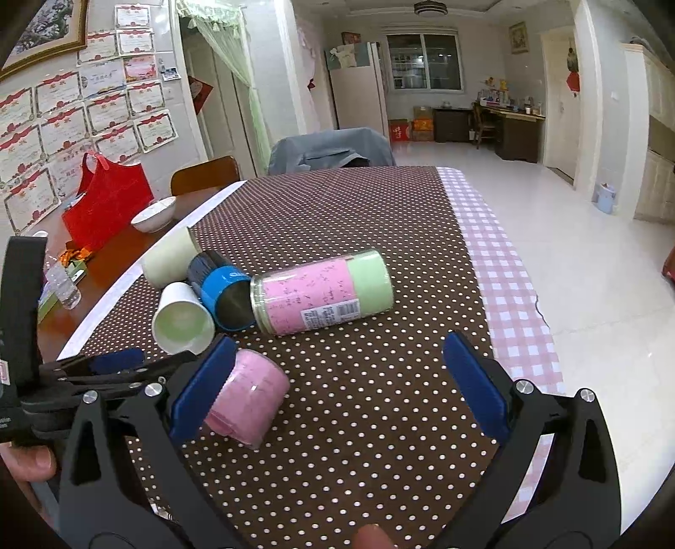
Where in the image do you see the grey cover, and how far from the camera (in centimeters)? <333, 148>, 93.6 cm
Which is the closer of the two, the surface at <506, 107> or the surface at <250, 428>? Closer: the surface at <250, 428>
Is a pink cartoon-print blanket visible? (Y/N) N
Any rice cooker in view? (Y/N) N
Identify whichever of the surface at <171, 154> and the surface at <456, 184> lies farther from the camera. I'd go with the surface at <171, 154>.
